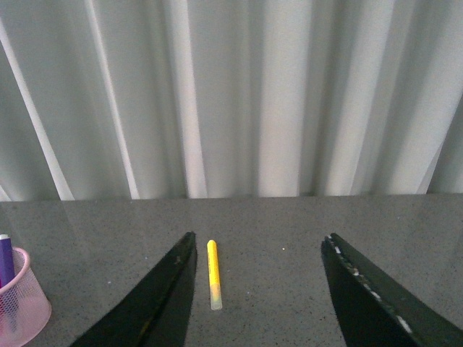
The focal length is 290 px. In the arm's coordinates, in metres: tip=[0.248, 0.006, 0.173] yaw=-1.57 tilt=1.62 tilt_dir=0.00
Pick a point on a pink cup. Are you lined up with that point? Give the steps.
Pink cup: pixel (24, 305)
Spot straight below the gripper: below the image
Gap right in the image: about -0.271 m
Gap up in the image: about 0.162 m
Image right, in the arm's axes = (cos(yaw), sin(yaw)) = (cos(-1.57), sin(-1.57)) = (0.001, -1.000)
Image up, in the arm's axes = (-sin(yaw), cos(yaw)) = (1.000, 0.001)
Move = gap right * image right + gap up * image up = -0.271 * (0.001, -1.000) + 0.162 * (1.000, 0.001) = (0.162, 0.271) m
Target = tip + move = (0.248, 0.006) + (0.162, 0.271) = (0.410, 0.277) m
Distance to move = sqrt(0.162^2 + 0.271^2) = 0.316 m
Lined up (within 0.02 m)? 0.316 >= 0.02, so no
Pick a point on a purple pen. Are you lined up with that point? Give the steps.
Purple pen: pixel (7, 267)
Spot straight below the gripper: below the image
Gap right in the image: about -0.298 m
Gap up in the image: about 0.190 m
Image right, in the arm's axes = (cos(yaw), sin(yaw)) = (cos(-1.57), sin(-1.57)) = (0.001, -1.000)
Image up, in the arm's axes = (-sin(yaw), cos(yaw)) = (1.000, 0.001)
Move = gap right * image right + gap up * image up = -0.298 * (0.001, -1.000) + 0.190 * (1.000, 0.001) = (0.190, 0.298) m
Target = tip + move = (0.248, 0.006) + (0.190, 0.298) = (0.438, 0.304) m
Distance to move = sqrt(0.190^2 + 0.298^2) = 0.353 m
Lined up (within 0.02 m)? 0.353 >= 0.02, so no
